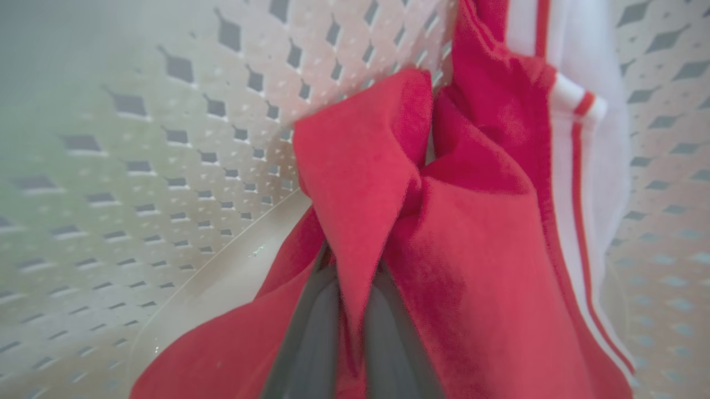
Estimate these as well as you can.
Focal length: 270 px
Work out how far pixel column 75, row 115 is from the camera's viewpoint. In cm, please. A rough figure will do. Digits only.
7

Distance between pixel column 107, row 373 and pixel column 75, row 115 please
In cm, please. A rough figure will do. Digits only.
14

How far is pixel column 200, row 312 to pixel column 147, row 347, in cm? A rough figure will do. Digits only.
3

Checking: how far is pixel column 221, row 301 from pixel column 255, row 258, in cm? A rough figure will do. Digits only.
3

Pixel column 107, row 373 is how far from the camera, in cm? A rough figure will do. Digits only.
13

